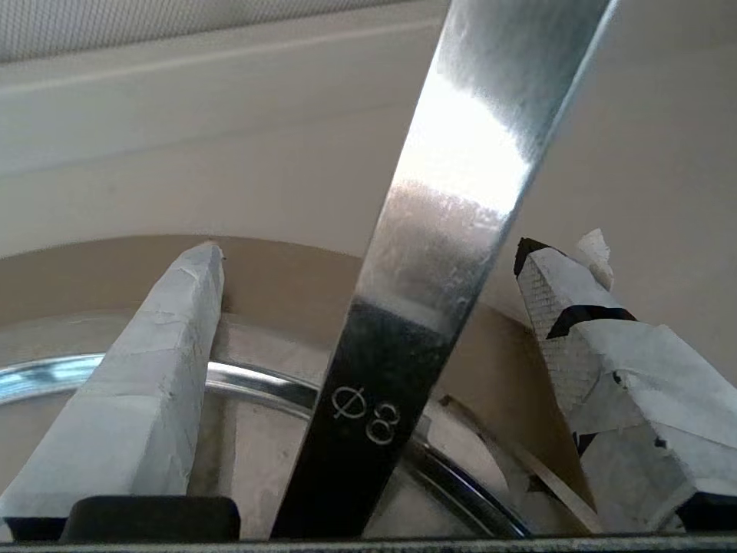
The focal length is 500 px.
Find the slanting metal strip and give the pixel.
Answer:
[449,169]

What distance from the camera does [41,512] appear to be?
0.057 metres

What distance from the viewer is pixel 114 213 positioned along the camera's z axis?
5.67 inches

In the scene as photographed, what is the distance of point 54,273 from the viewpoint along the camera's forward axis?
0.394 feet

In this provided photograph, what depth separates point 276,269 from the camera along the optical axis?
12.8cm

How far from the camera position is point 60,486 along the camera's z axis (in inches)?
2.35

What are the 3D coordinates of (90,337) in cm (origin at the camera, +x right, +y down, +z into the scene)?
(-6.5, 1.4, 11.1)

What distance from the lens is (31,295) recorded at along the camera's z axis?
4.56 inches

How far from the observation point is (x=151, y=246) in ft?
0.422

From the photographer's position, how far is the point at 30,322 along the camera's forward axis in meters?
0.112
